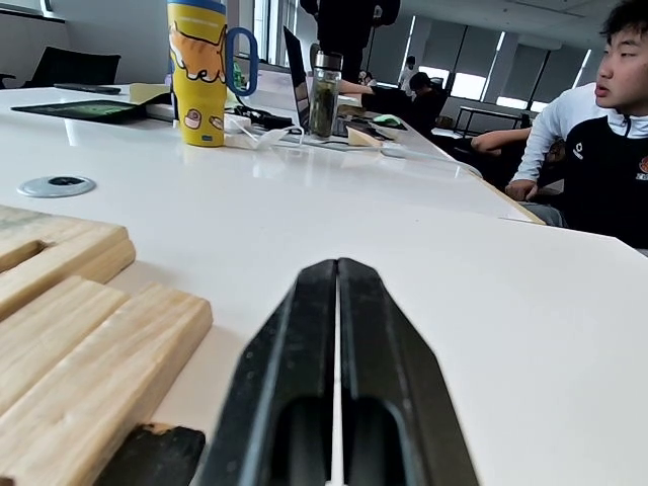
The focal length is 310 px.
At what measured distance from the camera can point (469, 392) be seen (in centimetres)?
15.3

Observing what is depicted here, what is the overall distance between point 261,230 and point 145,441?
7.63 inches

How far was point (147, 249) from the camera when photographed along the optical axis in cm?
21.9

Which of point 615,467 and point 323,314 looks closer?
point 323,314

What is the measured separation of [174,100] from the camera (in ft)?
1.743

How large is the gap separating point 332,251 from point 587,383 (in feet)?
0.599

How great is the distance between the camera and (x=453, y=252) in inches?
11.54

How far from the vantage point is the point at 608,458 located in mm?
131

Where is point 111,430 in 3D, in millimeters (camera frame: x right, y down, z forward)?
(-68, 54, 95)

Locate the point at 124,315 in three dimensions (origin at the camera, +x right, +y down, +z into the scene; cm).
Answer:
(-9.0, 2.6, 13.5)

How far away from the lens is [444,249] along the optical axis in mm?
297

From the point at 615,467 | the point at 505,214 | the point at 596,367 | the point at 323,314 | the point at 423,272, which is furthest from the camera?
the point at 505,214

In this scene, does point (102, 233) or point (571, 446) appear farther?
point (102, 233)

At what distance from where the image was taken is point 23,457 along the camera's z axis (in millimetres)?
84

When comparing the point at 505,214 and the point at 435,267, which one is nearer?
the point at 435,267

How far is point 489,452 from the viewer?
0.127 meters

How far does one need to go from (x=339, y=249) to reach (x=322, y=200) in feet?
0.398

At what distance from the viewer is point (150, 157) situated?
42.2 centimetres

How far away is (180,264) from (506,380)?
0.685 feet

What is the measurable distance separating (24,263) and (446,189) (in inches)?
19.72

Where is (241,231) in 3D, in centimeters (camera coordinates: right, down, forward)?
(-7.7, -2.2, 26.7)

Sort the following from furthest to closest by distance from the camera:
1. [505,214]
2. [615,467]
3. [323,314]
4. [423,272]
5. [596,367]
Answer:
[505,214] → [423,272] → [596,367] → [615,467] → [323,314]

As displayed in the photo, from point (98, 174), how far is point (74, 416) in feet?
1.066
